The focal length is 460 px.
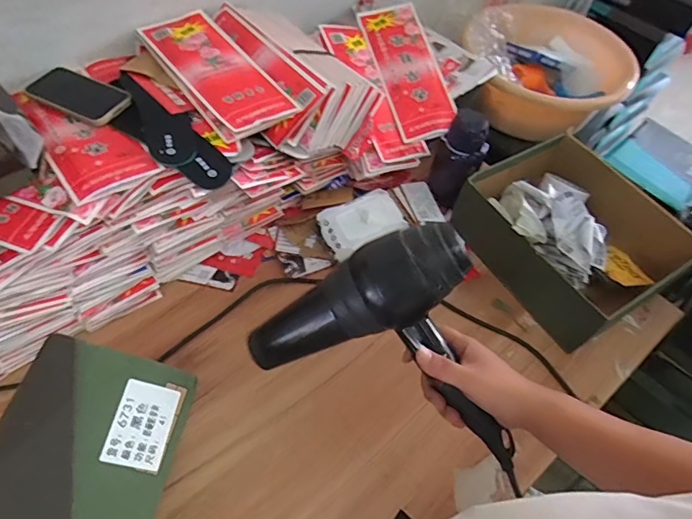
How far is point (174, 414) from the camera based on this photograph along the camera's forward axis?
397mm

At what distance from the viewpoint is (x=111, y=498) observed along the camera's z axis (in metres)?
0.349

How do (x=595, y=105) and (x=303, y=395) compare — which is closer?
(x=303, y=395)

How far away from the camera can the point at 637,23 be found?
1629mm

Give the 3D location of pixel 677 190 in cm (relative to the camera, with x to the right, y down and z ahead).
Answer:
(109.7, -23.0, 152.7)

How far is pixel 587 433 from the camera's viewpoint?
1.381 feet

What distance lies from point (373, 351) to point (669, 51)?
69.10 inches

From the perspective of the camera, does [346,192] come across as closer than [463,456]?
No

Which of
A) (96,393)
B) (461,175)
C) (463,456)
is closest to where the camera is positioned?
(96,393)

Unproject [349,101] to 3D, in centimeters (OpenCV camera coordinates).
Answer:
(0.5, -26.4, 77.2)

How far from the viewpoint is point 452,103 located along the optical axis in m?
0.886

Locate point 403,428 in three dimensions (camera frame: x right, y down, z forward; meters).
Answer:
(0.085, 0.248, 0.678)

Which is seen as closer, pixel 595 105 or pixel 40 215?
pixel 40 215

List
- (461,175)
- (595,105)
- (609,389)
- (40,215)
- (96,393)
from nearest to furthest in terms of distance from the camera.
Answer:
1. (96,393)
2. (40,215)
3. (609,389)
4. (461,175)
5. (595,105)

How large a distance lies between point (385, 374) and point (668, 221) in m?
0.549

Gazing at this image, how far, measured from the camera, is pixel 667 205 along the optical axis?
1.530 m

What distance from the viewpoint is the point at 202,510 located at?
2.005 ft

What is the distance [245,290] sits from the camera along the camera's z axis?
80.1cm

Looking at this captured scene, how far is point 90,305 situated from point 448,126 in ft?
2.230

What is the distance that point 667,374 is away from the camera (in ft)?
3.089

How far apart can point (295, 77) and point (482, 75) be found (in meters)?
0.489

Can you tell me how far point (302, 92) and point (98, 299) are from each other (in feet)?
1.489

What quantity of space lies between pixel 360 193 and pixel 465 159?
0.660 feet
